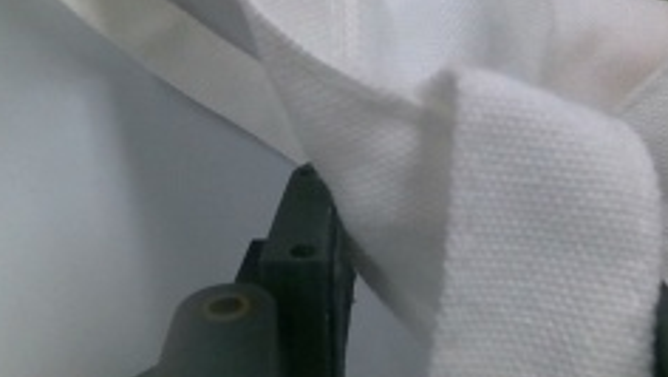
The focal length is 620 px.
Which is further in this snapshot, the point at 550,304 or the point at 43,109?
the point at 43,109

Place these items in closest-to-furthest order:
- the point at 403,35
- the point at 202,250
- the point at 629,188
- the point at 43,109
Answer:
1. the point at 629,188
2. the point at 403,35
3. the point at 202,250
4. the point at 43,109

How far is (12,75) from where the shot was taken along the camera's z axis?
0.21m

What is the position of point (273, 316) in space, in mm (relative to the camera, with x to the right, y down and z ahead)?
(-6, 14, 68)

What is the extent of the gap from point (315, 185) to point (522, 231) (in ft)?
0.12

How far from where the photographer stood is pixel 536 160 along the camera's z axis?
68mm

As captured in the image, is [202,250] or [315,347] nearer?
[315,347]

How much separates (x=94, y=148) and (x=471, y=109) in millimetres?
148

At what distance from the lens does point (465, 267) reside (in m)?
0.07

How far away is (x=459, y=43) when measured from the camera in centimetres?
9.9

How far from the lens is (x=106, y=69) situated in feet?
0.68

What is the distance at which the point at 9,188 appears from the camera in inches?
7.23

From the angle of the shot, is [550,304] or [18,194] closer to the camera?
[550,304]

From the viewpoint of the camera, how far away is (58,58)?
0.693 ft

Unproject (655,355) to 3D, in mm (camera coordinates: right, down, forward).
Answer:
(35, 18, 65)

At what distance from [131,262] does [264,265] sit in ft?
0.34

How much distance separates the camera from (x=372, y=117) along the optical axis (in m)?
0.08

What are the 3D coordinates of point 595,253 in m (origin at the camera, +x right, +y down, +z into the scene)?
(0.029, 0.007, 0.066)

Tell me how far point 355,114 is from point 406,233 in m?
0.02

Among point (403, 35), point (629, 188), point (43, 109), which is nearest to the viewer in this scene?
point (629, 188)

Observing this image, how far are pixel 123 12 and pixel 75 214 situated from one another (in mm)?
58

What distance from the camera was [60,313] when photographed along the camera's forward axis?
0.16 meters
